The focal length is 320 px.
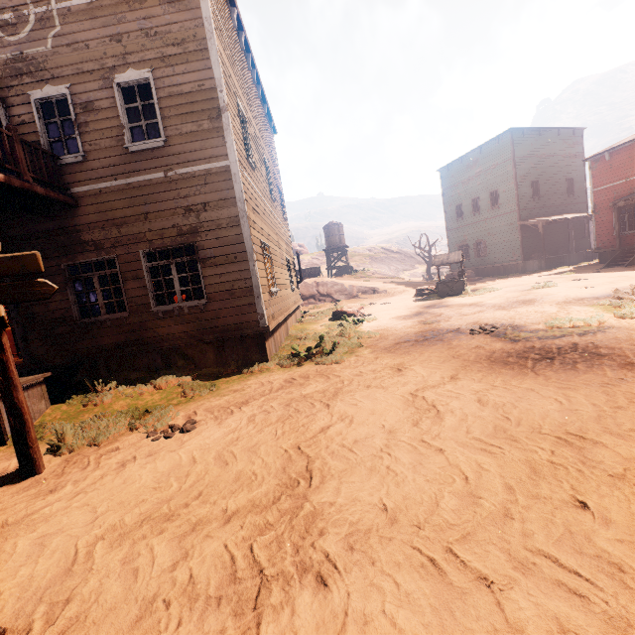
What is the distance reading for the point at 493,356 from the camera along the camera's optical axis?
5.92 metres

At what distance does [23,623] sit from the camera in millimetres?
2068

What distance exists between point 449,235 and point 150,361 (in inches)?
1234

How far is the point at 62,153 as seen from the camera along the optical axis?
8719 millimetres

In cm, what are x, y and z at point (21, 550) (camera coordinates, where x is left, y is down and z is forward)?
(257, 202, 276)

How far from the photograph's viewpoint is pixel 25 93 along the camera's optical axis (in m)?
7.47

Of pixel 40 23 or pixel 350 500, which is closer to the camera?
pixel 350 500

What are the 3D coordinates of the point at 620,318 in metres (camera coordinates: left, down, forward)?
(-6.78, 0.03, 7.11)

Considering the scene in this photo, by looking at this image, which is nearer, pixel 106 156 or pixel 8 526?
pixel 8 526

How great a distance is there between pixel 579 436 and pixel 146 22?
1100 centimetres

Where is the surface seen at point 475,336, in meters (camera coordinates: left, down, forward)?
(-3.81, 0.47, 7.64)

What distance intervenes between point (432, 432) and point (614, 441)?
159cm

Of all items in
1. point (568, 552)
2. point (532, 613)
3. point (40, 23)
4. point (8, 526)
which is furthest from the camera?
point (40, 23)

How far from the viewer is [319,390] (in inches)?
219

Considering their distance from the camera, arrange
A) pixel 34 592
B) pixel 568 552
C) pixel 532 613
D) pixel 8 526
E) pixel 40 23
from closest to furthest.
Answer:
pixel 532 613
pixel 568 552
pixel 34 592
pixel 8 526
pixel 40 23

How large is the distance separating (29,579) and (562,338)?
27.2 feet

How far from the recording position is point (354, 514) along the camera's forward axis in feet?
8.29

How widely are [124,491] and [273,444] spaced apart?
164 centimetres

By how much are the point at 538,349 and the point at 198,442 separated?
6.06 m

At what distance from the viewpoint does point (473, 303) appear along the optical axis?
13234mm

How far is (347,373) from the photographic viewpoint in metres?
6.37

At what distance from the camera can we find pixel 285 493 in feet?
9.66
